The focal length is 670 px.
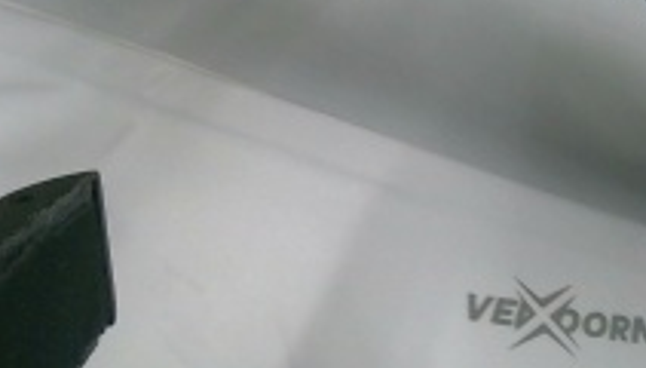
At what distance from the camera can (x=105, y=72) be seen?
0.226 metres

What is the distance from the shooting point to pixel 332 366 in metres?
0.184

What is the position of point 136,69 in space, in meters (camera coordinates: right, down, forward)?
(-0.063, -0.039, 0.231)

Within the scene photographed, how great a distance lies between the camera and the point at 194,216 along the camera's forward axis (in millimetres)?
202

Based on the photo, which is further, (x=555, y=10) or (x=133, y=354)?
(x=555, y=10)

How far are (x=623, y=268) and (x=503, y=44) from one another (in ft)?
0.375

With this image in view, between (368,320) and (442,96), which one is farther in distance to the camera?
(442,96)

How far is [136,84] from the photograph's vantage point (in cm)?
22.7

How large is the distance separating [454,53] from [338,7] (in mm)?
53

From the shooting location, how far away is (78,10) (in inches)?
9.47

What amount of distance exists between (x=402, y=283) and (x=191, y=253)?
2.51 inches

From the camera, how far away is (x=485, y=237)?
0.223 meters

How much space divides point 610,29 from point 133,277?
0.855 ft

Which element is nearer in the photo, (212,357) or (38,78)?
(212,357)

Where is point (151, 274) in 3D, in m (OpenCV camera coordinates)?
(-0.046, 0.024, 0.188)

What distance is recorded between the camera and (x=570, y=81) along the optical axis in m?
0.287

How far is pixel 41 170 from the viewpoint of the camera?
199 millimetres

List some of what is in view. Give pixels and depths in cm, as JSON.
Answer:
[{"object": "white cloth", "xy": [264, 243], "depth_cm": 20.2}, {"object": "grey printed logo", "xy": [561, 320], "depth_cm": 21.0}]
